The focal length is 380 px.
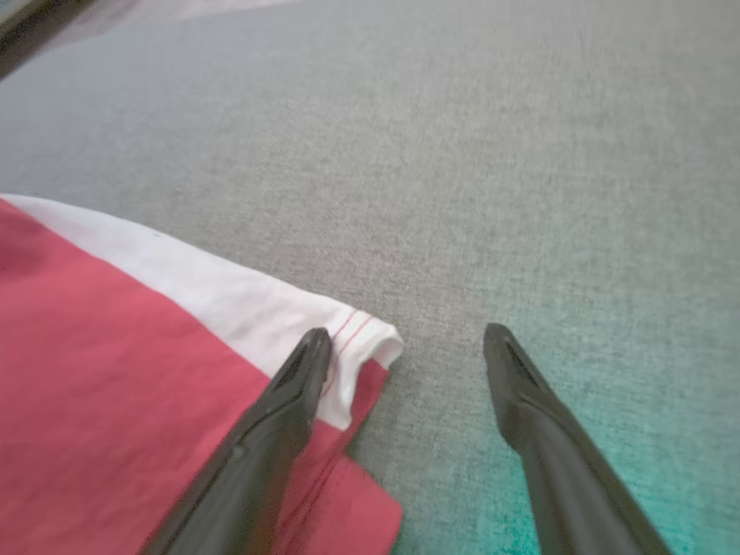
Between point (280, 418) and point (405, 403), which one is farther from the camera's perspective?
point (405, 403)

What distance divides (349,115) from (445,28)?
8.4 centimetres

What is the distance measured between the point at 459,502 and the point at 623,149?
13.1 centimetres

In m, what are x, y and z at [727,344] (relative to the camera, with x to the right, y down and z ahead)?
(0.095, 0.018, 0.091)

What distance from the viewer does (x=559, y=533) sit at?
0.052 meters

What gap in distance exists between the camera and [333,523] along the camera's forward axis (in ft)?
0.293

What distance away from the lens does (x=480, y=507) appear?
0.295 feet

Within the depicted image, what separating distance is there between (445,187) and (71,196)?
0.197 metres

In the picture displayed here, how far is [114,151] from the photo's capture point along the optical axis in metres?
0.225

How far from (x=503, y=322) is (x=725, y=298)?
0.202 feet

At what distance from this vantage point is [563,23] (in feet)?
0.621

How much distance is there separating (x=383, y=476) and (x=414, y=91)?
0.537 ft

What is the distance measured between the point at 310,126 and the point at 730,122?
0.554ft

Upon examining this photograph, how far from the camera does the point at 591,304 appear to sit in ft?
0.348

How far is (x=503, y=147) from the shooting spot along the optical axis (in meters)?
0.147

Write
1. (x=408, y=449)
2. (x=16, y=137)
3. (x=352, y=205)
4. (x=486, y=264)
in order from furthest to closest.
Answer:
(x=16, y=137) → (x=352, y=205) → (x=486, y=264) → (x=408, y=449)

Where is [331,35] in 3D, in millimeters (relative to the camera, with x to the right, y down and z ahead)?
(-23, -146, 241)

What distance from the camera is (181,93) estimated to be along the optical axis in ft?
0.797

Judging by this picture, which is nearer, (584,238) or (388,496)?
(388,496)

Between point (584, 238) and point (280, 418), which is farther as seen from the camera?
point (584, 238)

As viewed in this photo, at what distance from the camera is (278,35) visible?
0.863 feet

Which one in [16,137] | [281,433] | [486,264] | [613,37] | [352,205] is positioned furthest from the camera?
[16,137]

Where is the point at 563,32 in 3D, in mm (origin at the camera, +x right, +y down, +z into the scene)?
(94, -119, 184)
